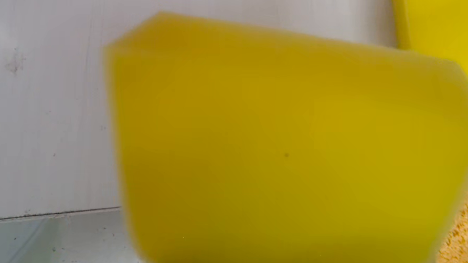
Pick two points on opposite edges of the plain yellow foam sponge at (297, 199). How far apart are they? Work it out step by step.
Actual span ≈ 6.8 cm
Endpoints: (120, 166), (447, 228)
Span in pixels = √((447 - 120)² + (228 - 166)²) = 333 px
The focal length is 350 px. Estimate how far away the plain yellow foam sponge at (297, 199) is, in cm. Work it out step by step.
Depth = focal length × actual span / span in pixels = 350 × 6.8 / 333 = 7.1 cm
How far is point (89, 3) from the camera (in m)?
0.24
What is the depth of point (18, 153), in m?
0.21
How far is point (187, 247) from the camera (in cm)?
8.1
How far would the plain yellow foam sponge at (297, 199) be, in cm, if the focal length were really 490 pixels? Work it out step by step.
Depth = focal length × actual span / span in pixels = 490 × 6.8 / 333 = 10.0 cm
